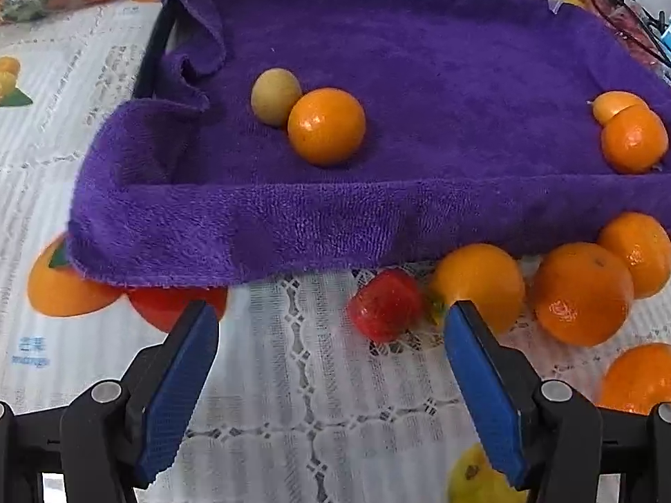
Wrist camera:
When the red strawberry at [386, 304] is pulled away from the mandarin at [635, 138], which side of the red strawberry at [386, 304] goes last, left or right? -> Right
Does a push to the right in the image carry the mandarin at [635, 138] toward or away from the red strawberry at [386, 304]? -> Away from
Does the dark tray at [153, 50] come before or after the image centre in a left-to-right scan? -> Before
Suppose scene points in front of the lens get negative z values. Which object's z is the minimum of the two, the red strawberry at [386, 304] or the mandarin at [635, 138]? -> The mandarin
